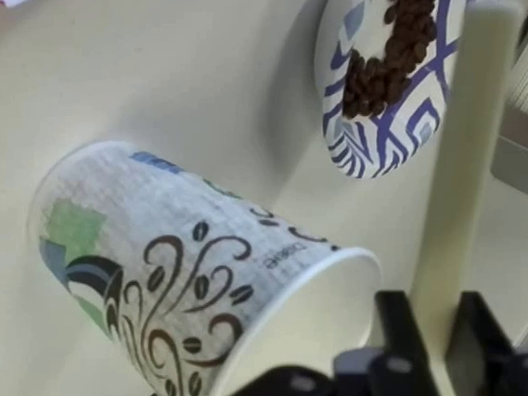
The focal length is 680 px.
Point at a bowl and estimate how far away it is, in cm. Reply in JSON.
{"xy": [375, 140], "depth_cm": 38.4}
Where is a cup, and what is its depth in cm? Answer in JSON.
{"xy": [226, 296], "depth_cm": 20.0}
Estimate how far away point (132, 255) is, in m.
0.220
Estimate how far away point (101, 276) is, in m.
0.228
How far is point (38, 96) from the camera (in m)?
0.232
